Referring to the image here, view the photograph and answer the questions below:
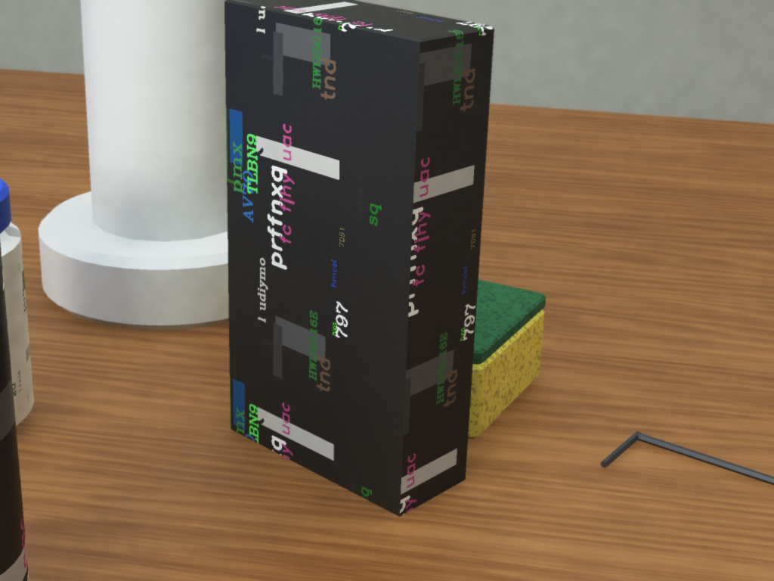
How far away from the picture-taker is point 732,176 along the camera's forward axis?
84.5 centimetres

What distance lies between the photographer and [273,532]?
17.04 inches

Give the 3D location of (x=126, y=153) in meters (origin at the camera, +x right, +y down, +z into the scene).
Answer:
(-0.118, -0.062, 0.578)

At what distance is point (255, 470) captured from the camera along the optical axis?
47.0cm

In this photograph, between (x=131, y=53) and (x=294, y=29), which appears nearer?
(x=294, y=29)

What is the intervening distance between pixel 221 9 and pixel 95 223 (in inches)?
4.77

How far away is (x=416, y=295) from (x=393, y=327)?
14 mm

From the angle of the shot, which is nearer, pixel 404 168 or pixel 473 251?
pixel 404 168

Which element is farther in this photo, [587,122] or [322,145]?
[587,122]

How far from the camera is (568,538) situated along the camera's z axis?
43.5 centimetres

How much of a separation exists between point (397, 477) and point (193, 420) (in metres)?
0.10

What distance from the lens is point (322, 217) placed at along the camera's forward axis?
0.43 m

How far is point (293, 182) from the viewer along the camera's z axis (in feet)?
1.43

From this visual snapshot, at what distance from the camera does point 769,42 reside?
331.3cm

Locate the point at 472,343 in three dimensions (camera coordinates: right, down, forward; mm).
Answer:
(30, 18, 447)

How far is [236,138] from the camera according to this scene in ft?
1.48

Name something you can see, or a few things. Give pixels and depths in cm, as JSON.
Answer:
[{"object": "box", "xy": [355, 238], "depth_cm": 42.2}]

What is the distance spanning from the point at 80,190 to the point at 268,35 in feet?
1.24
